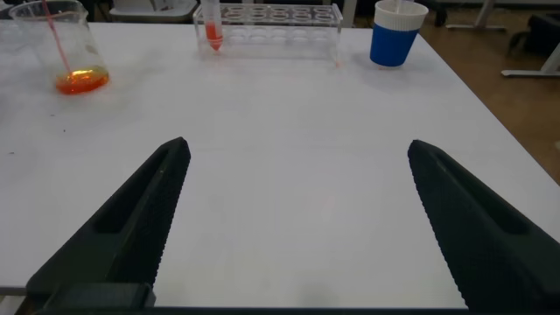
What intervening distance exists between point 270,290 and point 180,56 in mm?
446

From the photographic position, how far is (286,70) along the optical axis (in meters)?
0.477

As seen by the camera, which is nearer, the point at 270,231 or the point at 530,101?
the point at 270,231

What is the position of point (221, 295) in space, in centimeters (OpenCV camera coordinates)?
(-4.3, 10.4, 21.9)

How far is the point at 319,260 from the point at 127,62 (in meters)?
0.466

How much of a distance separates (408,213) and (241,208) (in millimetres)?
162

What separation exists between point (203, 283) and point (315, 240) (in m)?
0.101

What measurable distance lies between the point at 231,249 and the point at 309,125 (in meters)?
0.194

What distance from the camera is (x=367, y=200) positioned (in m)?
0.286

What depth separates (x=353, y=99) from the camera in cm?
41.8

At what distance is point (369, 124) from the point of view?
375 millimetres

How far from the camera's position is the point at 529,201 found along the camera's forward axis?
28.8 centimetres

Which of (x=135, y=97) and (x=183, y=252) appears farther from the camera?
(x=135, y=97)

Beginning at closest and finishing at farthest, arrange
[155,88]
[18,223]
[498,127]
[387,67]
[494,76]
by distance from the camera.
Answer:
[18,223]
[498,127]
[155,88]
[387,67]
[494,76]

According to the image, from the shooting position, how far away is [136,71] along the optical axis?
469mm

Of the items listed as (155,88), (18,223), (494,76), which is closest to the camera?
(18,223)

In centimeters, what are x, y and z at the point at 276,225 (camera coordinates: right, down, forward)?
(-0.1, 6.0, 26.4)

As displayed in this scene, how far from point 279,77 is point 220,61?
0.386ft

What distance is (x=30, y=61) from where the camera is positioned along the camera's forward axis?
48.7cm

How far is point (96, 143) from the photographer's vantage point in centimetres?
34.0

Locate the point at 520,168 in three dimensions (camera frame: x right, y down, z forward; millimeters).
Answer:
(277, 9, 321)

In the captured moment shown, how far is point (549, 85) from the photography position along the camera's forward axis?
1918mm

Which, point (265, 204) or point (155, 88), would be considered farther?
point (155, 88)
